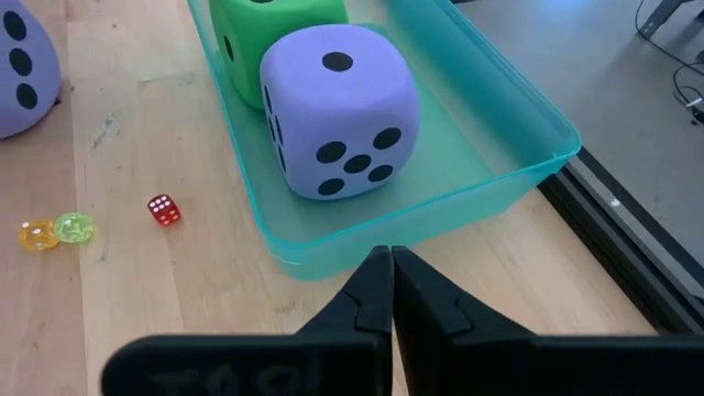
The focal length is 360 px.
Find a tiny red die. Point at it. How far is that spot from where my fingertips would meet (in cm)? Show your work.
Where the fingertips would meet: at (387, 261), depth ≈ 10.9 cm
Tiny red die: at (165, 209), depth ≈ 21.4 cm
Ahead = object depth − fingertip depth = 21.4 − 10.9 = 10.5 cm
Right of the fingertips ≈ -12.3 cm
Down from the fingertips ≈ -1.3 cm
Distance = √(ahead² + right² + down²) = √(10.5² + (-12.3)² + (-1.3)²) = 16.2 cm
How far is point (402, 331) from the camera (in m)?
0.09
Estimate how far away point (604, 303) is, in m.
0.22
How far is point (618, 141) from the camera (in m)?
1.50
